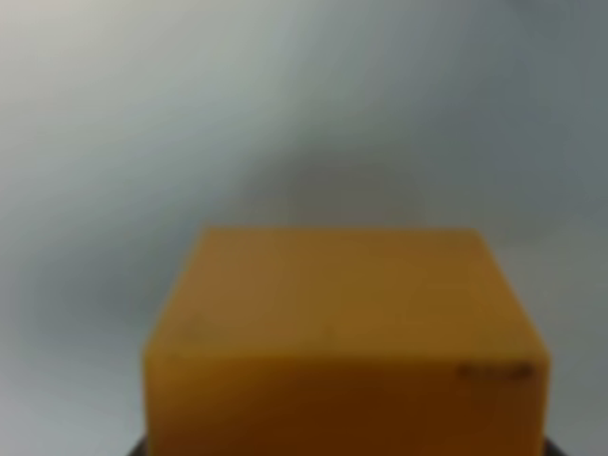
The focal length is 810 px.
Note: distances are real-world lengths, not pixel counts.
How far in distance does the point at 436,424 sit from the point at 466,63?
0.207ft

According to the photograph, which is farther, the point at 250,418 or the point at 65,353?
the point at 65,353

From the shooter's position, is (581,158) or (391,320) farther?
(581,158)

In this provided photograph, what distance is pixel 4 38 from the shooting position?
121mm

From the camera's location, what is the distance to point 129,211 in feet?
0.433

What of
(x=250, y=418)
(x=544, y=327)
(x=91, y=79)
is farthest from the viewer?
(x=544, y=327)

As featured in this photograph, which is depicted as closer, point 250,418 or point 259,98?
point 250,418

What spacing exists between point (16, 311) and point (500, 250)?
8.3cm

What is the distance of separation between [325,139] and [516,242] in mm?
38

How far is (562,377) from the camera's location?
151mm

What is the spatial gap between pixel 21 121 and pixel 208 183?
30 mm

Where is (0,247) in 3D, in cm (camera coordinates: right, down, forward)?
(-4.9, 0.3, 13.3)

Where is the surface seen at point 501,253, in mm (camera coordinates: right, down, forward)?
(34, 4, 140)

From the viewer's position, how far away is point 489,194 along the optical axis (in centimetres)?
13.6

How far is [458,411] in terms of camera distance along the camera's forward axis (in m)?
0.084

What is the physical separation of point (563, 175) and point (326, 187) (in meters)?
0.039

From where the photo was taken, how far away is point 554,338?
0.148 m

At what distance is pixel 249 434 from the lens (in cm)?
8.5

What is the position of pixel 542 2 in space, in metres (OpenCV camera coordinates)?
(0.035, -0.033, 0.124)

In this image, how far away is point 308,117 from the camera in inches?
5.05

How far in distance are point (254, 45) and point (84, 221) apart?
3.9cm

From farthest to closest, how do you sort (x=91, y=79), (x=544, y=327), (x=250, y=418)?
(x=544, y=327) → (x=91, y=79) → (x=250, y=418)

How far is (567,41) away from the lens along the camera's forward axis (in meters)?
0.127
